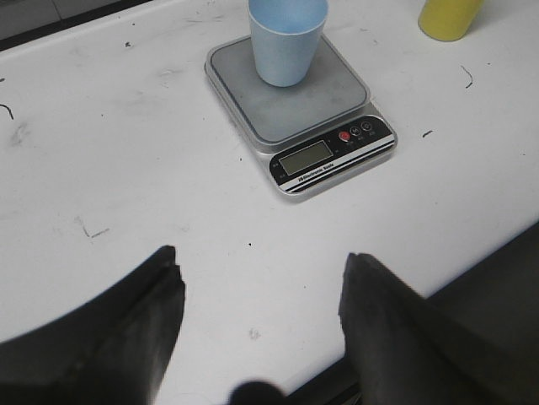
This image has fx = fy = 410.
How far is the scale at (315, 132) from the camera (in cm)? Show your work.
Real span ≈ 14.3 cm
Edges: (245, 137), (353, 72)
Span in the image = √((353 - 245)² + (137 - 72)²) = 126 px
Depth = focal length · real span / span in the image = 410 · 14.3 / 126 = 46.5 cm
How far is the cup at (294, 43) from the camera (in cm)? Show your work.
Real span ≈ 6.3 cm
Edges: (252, 43), (317, 43)
Span in the image = 317 - 252 = 65 px
Depth = focal length · real span / span in the image = 410 · 6.3 / 65 = 39.7 cm
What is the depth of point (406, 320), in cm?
8.4
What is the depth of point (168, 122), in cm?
46.2
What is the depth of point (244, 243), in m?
0.397
